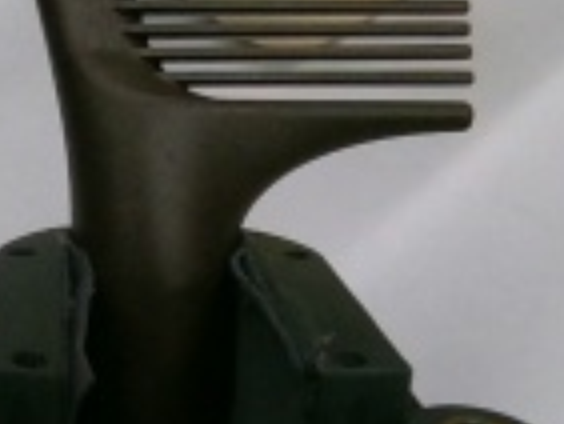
From this vantage point, how far off is the spot at 370,66? Answer in cm. Digits only.
Answer:
10.9
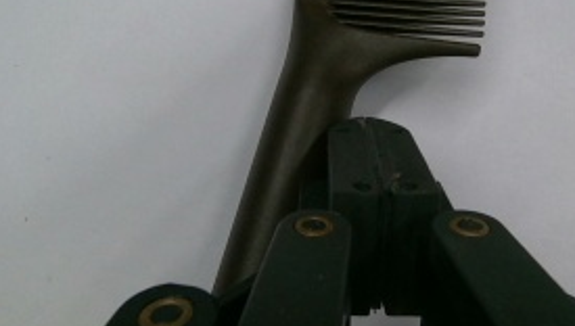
From this vantage point, how far off is the spot at 448,126? Answer in cm. Digits only.
Answer:
10.7
